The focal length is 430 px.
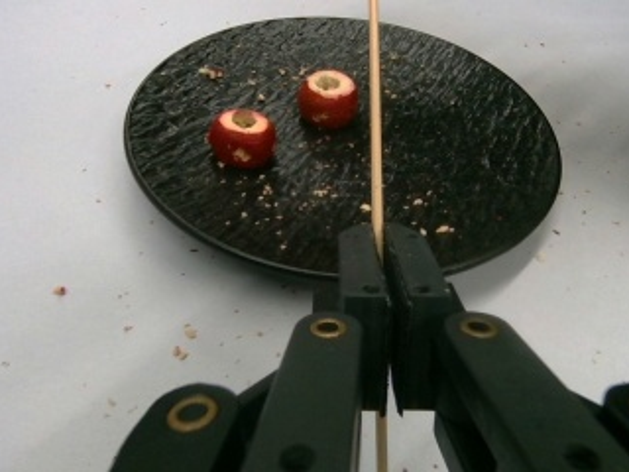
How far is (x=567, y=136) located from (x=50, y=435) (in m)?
0.283

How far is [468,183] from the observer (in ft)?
0.644

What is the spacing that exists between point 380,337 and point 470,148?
0.164 metres

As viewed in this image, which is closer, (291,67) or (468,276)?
(468,276)

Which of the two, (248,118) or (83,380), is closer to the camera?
(83,380)

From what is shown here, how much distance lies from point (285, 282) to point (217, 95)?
0.118 m

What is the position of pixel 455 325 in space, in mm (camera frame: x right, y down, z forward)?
(24, 15, 70)

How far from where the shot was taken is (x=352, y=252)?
9.5 centimetres

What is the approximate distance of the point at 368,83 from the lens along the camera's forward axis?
0.253 meters

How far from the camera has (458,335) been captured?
0.068m

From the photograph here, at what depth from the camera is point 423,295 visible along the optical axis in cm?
7.5

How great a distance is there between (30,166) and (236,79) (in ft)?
0.365

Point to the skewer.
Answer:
[374, 118]

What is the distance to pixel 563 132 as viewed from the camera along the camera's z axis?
0.248m

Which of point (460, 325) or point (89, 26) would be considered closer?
point (460, 325)

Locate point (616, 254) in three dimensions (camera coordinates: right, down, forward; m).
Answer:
(0.138, 0.009, 0.187)

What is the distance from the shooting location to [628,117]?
26.3 cm

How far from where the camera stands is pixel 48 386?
14.1 cm
